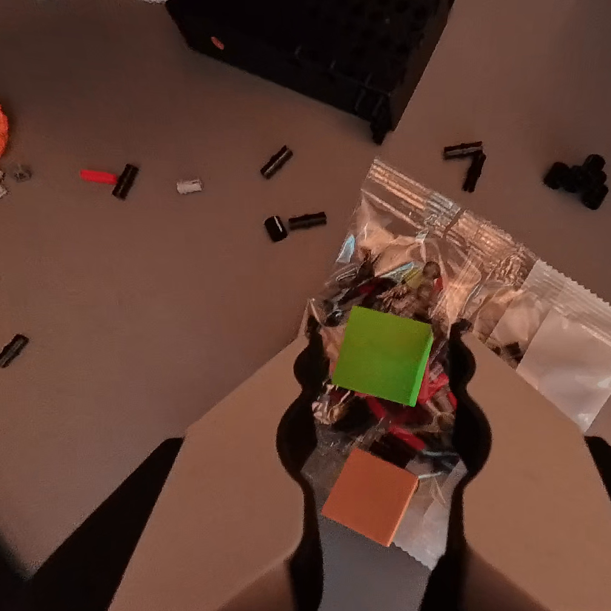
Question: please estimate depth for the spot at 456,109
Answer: 222 mm

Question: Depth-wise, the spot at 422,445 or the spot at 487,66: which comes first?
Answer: The spot at 422,445

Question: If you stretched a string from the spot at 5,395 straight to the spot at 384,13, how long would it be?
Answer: 229 mm

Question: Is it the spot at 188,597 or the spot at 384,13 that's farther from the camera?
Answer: The spot at 384,13

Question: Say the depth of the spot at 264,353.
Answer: 215 mm

